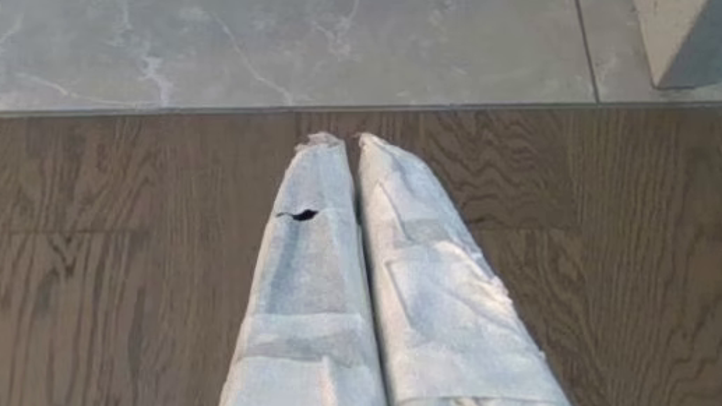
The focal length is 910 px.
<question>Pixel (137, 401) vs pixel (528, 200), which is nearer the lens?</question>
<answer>Pixel (137, 401).</answer>
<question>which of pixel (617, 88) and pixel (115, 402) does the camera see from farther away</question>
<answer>Pixel (617, 88).</answer>
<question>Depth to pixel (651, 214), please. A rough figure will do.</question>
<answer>About 85 centimetres.</answer>
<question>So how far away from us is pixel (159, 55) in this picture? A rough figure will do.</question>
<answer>About 90 centimetres.</answer>
